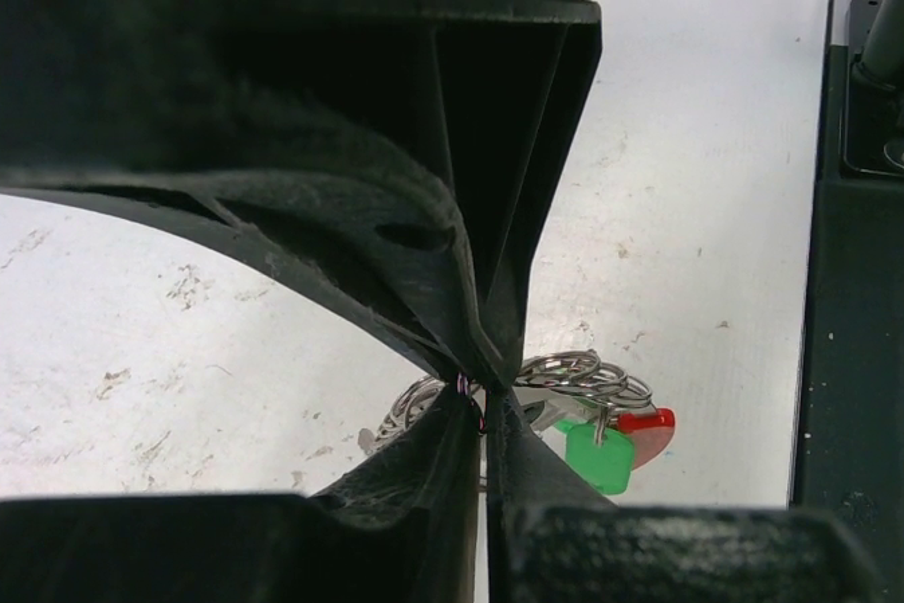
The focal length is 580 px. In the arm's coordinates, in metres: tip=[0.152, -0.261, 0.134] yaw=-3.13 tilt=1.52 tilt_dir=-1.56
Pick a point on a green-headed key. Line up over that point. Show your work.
Green-headed key: at (600, 458)
Going straight down, the gripper lands at: (521, 540)
Error right in the picture ≈ 0.030 m
Error up in the picture ≈ -0.006 m (measured parallel to the ground, though from here the point appears above the landing spot)
Picture right, in the arm's axes = (cos(yaw), sin(yaw)) = (cos(-3.13), sin(-3.13)) = (-1.000, -0.012)
Picture up, in the arm's axes = (-sin(yaw), cos(yaw)) = (0.012, -1.000)
Move = error right * picture right + error up * picture up = 0.030 * (-1.000, -0.012) + (-0.006) * (0.012, -1.000) = (-0.030, 0.006) m
Goal = tip + move = (0.152, -0.261) + (-0.030, 0.006) = (0.122, -0.255) m
Distance to move = sqrt((-0.030)^2 + 0.006^2) = 0.031 m
Lined up before the move (within 0.02 m)? 0.031 >= 0.02, so no
